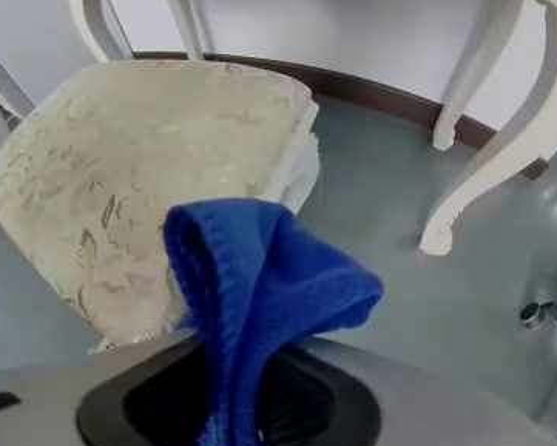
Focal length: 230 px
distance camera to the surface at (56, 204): 4.8 in
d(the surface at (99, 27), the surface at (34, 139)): 20.2 in
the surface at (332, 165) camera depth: 27.4 in
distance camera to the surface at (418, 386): 2.3 in
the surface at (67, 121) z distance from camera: 6.2 in
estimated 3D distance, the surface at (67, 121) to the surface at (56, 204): 4.2 in
